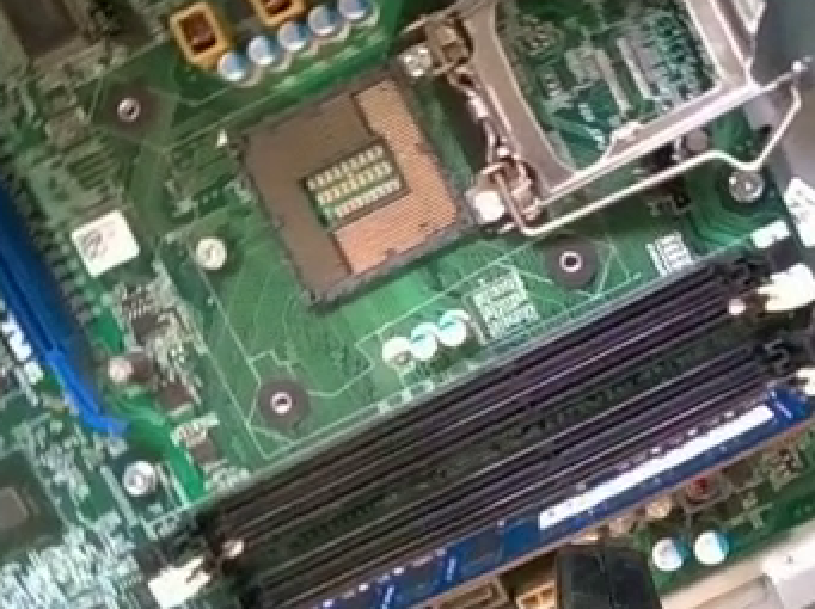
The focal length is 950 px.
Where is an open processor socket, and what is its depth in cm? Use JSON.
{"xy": [342, 177], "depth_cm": 21.5}
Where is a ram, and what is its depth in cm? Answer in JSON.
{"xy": [560, 509], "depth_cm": 20.3}
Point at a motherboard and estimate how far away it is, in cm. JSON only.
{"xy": [127, 283], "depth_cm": 21.8}
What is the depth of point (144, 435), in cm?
22.2
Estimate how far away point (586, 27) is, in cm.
21.1
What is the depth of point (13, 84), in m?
0.213
